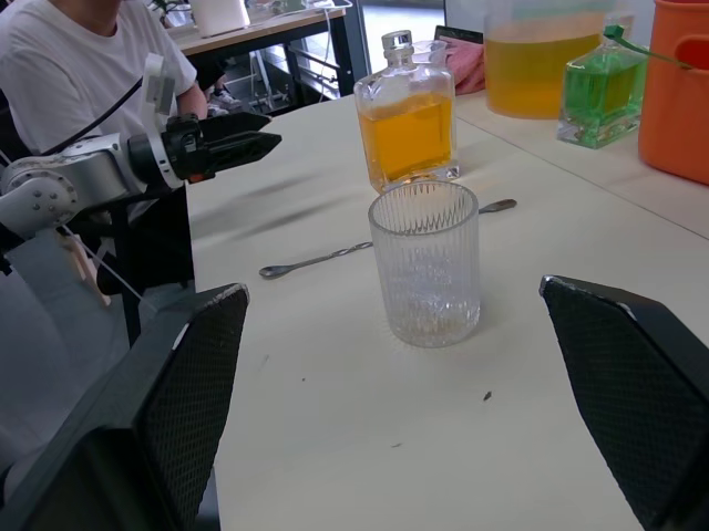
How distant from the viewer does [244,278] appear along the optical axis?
1.302 ft

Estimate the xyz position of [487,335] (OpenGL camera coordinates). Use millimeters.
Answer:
(92, -51, -297)

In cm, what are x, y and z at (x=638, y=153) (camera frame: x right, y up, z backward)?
(28.9, 11.0, -43.4)

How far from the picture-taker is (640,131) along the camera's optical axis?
16.57 inches

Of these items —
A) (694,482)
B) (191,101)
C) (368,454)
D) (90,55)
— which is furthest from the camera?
(191,101)

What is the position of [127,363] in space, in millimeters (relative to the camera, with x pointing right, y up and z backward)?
(-33, -15, -63)

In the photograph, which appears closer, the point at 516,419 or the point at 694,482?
the point at 694,482

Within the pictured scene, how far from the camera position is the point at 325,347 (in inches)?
12.33

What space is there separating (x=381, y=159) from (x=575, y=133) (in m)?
0.22

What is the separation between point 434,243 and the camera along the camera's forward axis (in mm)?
245

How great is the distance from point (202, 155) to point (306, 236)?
0.407ft

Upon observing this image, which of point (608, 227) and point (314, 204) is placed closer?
point (608, 227)

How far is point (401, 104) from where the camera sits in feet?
1.46

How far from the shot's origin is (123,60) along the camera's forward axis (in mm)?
907

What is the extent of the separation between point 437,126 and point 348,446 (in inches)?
13.38

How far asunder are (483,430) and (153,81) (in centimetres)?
38.4

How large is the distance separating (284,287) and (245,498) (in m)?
0.18

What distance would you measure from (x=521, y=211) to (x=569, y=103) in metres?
0.17

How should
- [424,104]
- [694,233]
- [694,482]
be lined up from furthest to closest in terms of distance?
[424,104], [694,233], [694,482]

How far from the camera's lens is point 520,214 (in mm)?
406

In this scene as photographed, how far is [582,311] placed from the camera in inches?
3.43

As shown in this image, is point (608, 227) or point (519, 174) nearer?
point (608, 227)

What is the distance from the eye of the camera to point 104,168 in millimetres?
398
